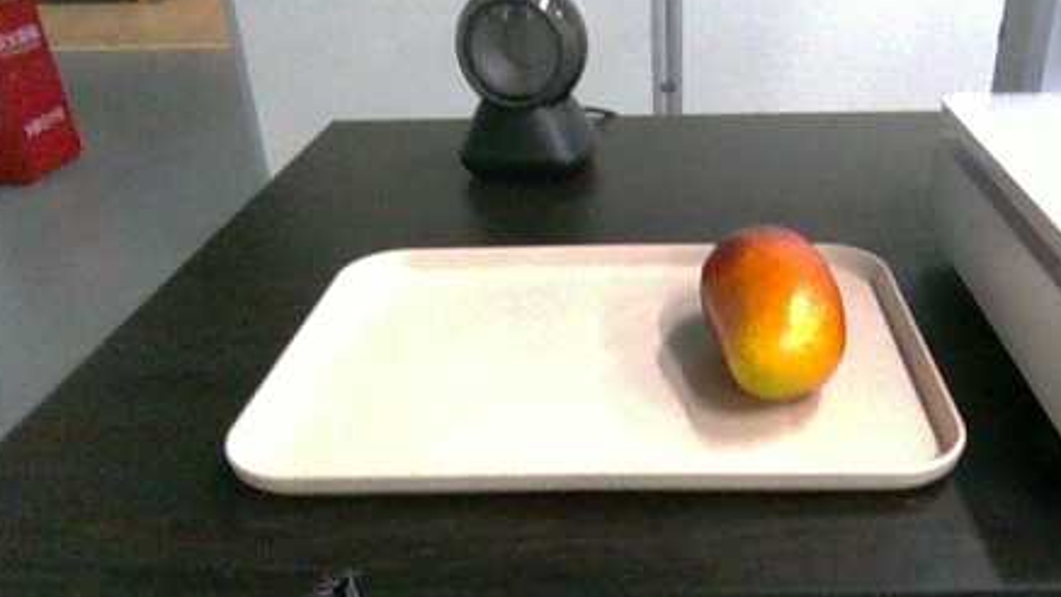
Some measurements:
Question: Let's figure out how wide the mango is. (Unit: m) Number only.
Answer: 0.058

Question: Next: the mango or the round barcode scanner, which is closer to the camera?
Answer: mango

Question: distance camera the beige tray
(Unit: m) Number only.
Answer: 0.480

